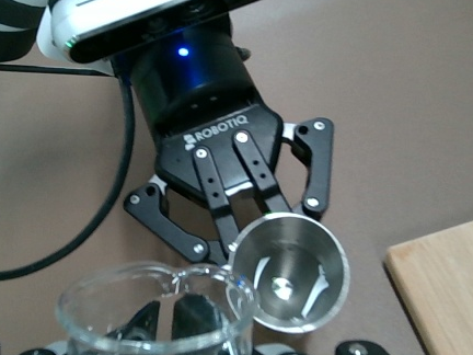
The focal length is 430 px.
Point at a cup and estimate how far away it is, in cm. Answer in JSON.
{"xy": [160, 332], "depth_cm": 13.6}
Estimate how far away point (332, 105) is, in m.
0.39
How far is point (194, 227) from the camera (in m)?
0.35
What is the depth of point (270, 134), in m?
0.25
